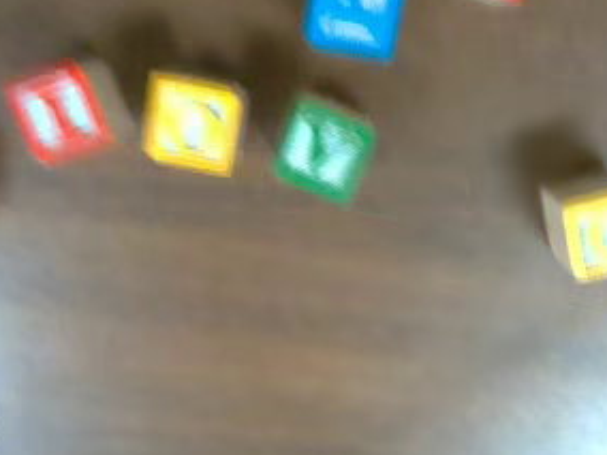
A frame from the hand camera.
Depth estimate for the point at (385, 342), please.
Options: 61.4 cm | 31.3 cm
31.3 cm

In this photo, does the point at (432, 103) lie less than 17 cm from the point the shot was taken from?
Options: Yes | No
No

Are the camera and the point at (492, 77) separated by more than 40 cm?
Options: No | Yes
No

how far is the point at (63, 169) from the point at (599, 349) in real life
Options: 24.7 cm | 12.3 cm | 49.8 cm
24.7 cm

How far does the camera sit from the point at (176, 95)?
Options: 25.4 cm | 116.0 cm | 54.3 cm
25.4 cm

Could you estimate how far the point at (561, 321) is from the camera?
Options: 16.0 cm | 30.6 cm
30.6 cm

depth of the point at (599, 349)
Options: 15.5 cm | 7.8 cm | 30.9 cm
30.9 cm

